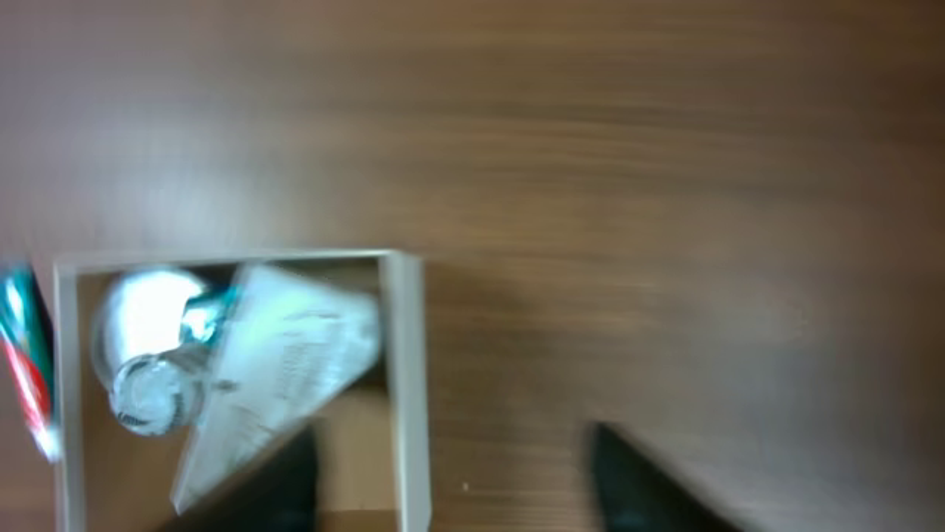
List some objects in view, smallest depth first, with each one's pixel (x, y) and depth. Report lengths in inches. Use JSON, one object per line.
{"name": "white box", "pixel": [111, 479], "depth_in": 11.3}
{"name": "teal red tube", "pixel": [25, 328], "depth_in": 13.8}

